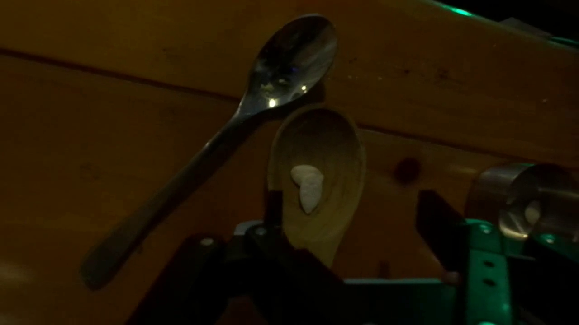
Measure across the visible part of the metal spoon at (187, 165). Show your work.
Physical size ≈ 17.2 cm
Opposite edges: (80, 273), (330, 23)
Apparent size = √((330 - 80)² + (273 - 23)²) = 354 px
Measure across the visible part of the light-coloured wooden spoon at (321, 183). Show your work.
Physical size ≈ 5.5 cm
Opposite edges: (269, 160), (358, 200)
Apparent size = √((358 - 269)² + (200 - 160)²) = 98 px
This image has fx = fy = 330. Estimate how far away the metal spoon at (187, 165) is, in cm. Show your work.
Depth = focal length × physical size / apparent size = 330 × 17.2 / 354 = 16.0 cm
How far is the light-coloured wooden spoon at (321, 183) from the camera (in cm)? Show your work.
Depth = focal length × physical size / apparent size = 330 × 5.5 / 98 = 18.5 cm
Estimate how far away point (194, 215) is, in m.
0.17
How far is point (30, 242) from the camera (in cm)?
15.8
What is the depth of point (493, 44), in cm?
20.9
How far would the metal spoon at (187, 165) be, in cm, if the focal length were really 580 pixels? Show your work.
Depth = focal length × physical size / apparent size = 580 × 17.2 / 354 = 28.2 cm
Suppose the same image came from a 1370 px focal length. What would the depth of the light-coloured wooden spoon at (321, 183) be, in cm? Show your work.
Depth = focal length × physical size / apparent size = 1370 × 5.5 / 98 = 76.9 cm
